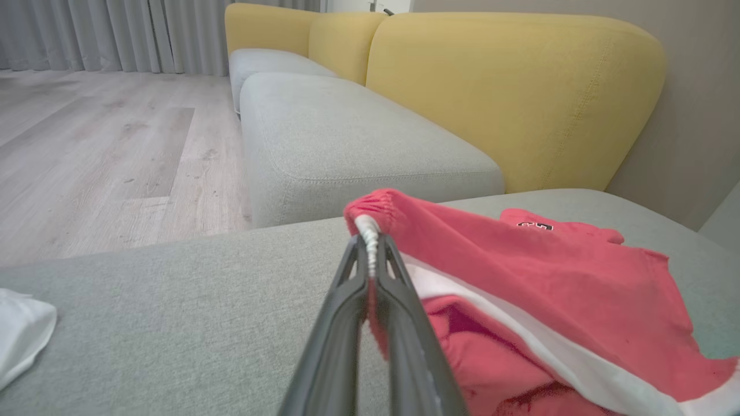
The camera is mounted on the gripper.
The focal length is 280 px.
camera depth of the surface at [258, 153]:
61.3 centimetres
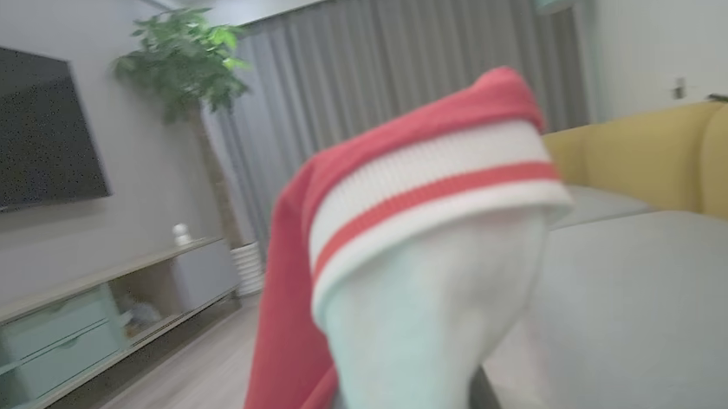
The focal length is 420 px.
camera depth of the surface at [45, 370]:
158.3 centimetres
